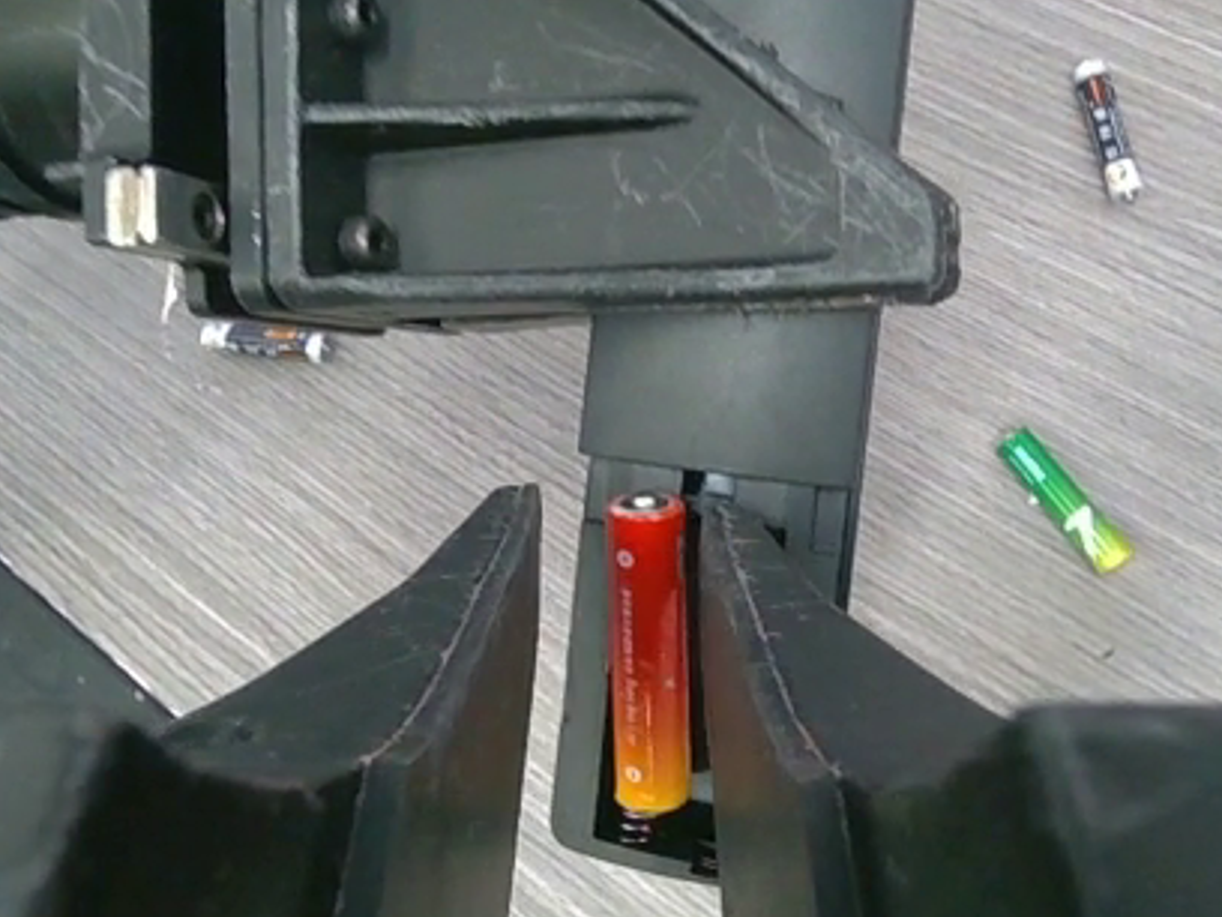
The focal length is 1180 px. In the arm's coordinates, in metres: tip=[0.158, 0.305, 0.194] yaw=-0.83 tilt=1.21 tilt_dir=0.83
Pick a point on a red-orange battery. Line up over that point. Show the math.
Red-orange battery: at (648, 519)
Going straight down, the gripper lands at: (615, 528)
Error right in the picture ≈ 0.004 m
Error up in the picture ≈ 0.000 m
Picture right, in the arm's axes = (cos(yaw), sin(yaw)) = (cos(-0.83), sin(-0.83)) = (0.675, -0.738)
Picture up, in the arm's axes = (-sin(yaw), cos(yaw)) = (0.738, 0.675)
Move = error right × picture right + error up × picture up = 0.004 × (0.675, -0.738) + 0.000 × (0.738, 0.675) = (0.003, -0.003) m
New position = tip + move = (0.158, 0.305) + (0.003, -0.003) = (0.161, 0.302) m
Distance to move = √(0.003² + (-0.003)²) = 0.004 m
Lined up before the move (within 0.02 m)? 0.004 < 0.02, so yes
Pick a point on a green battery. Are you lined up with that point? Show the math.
Green battery: at (1061, 498)
Going straight down, the gripper lands at: (615, 528)
Error right in the picture ≈ 0.076 m
Error up in the picture ≈ 0.039 m
Picture right, in the arm's axes = (cos(yaw), sin(yaw)) = (cos(-0.83), sin(-0.83)) = (0.675, -0.738)
Picture up, in the arm's axes = (-sin(yaw), cos(yaw)) = (0.738, 0.675)
Move = error right × picture right + error up × picture up = 0.076 × (0.675, -0.738) + 0.039 × (0.738, 0.675) = (0.080, -0.030) m
New position = tip + move = (0.158, 0.305) + (0.080, -0.030) = (0.238, 0.275) m
Distance to move = √(0.080² + (-0.030)²) = 0.085 m
Lined up (within 0.02 m)? 0.085 ≥ 0.02, so no
